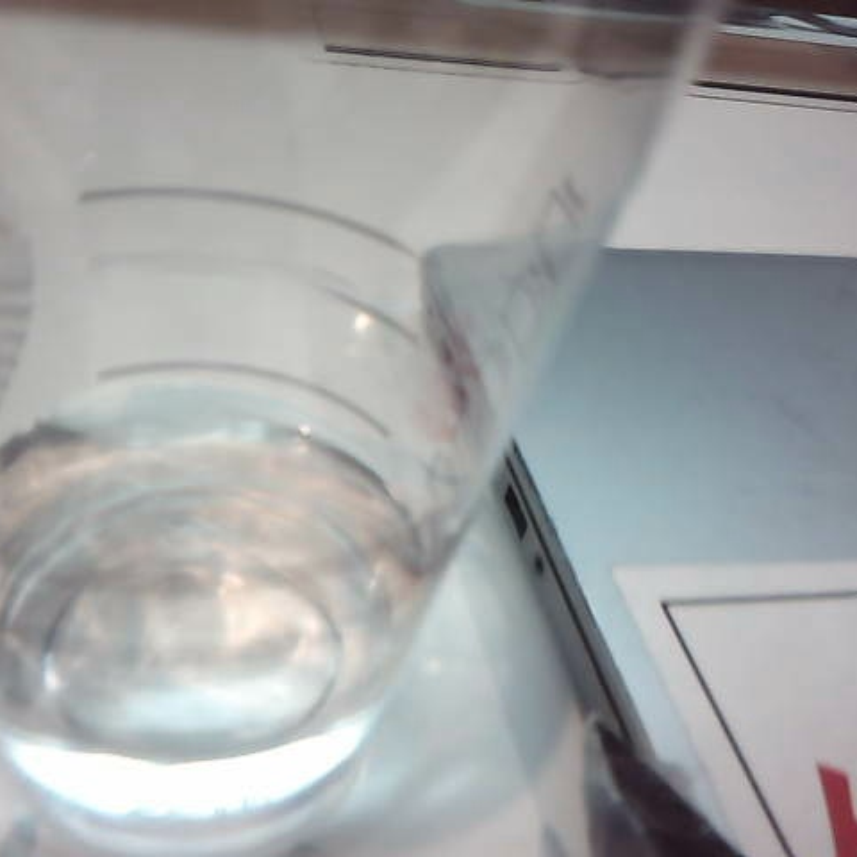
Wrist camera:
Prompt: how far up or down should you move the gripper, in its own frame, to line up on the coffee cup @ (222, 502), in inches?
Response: Down by 0.8 in.

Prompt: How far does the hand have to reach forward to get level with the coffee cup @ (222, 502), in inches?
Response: Approximately 3.3 in.

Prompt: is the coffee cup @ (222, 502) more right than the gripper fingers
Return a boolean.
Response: False

